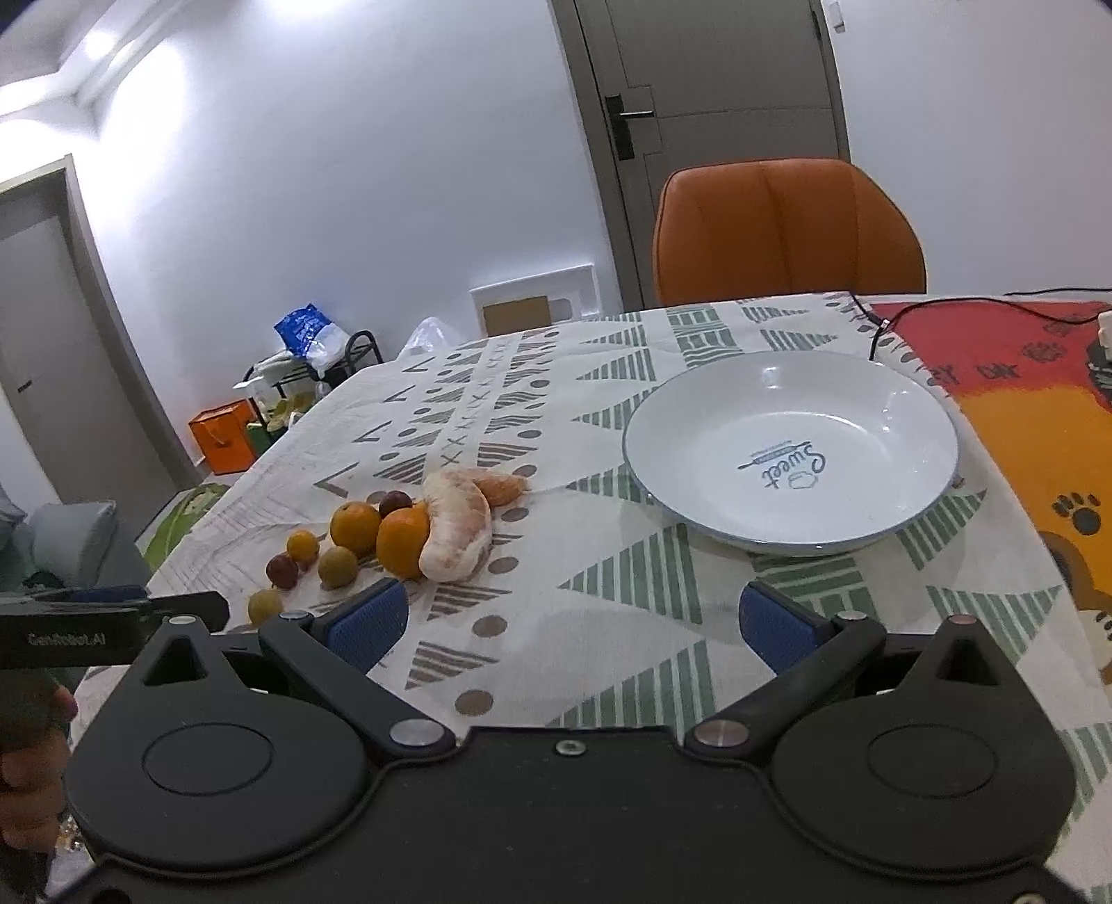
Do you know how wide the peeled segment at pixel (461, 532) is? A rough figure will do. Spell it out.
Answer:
Four centimetres.
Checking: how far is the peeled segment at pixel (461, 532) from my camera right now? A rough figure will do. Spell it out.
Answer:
Thirty centimetres.
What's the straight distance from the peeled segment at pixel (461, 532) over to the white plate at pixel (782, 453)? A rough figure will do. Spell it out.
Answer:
Twenty-one centimetres.
